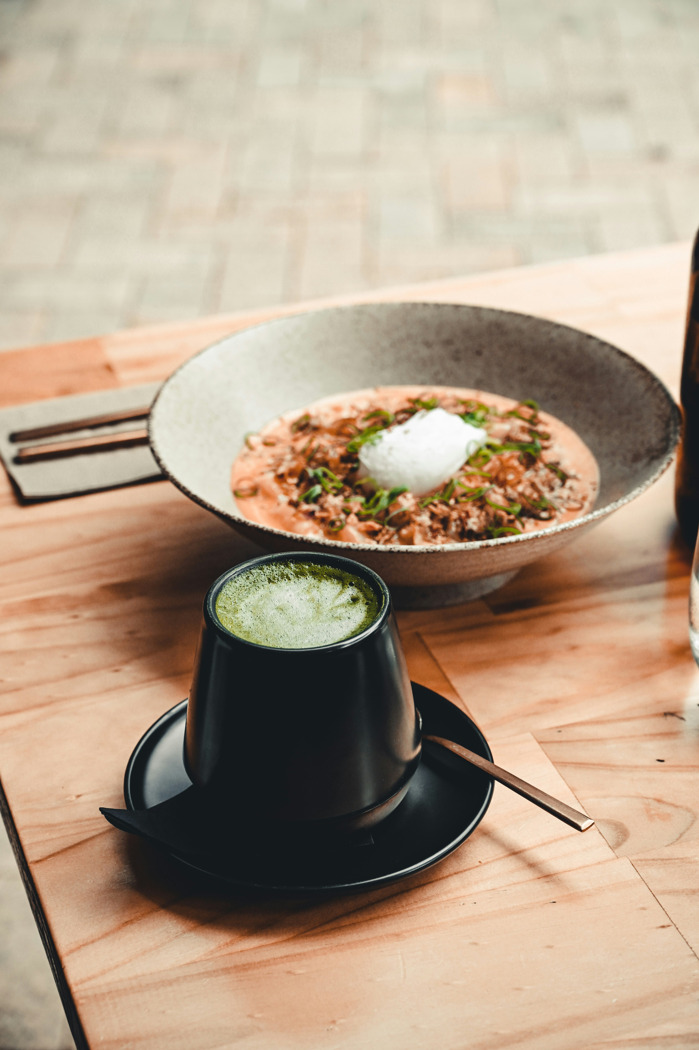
Quick check: how far is the ceramic bowl near (414, 357) from the black ceramic mug near (304, 718)?
(A) 176.2 centimeters
(B) 18.1 centimeters
(C) 38.7 centimeters
(D) 82.5 centimeters
Answer: C
How big is the black saucer near (364, 859) along its longest side?
(A) 26.1 centimeters
(B) 50.4 centimeters
(C) 97.3 centimeters
(D) 13.5 centimeters
Answer: D
Depth to the food in bowl near (414, 468), please.
(A) 34.8 centimeters
(B) 74.0 centimeters
Answer: B
would the black ceramic mug near (304, 718) be more than 20 centimeters across
(A) Yes
(B) No
Answer: B
Roughly how far is the food in bowl near (414, 468) from the black saucer near (364, 859) in the actual scene?
(A) 24.0 centimeters
(B) 11.1 centimeters
Answer: A
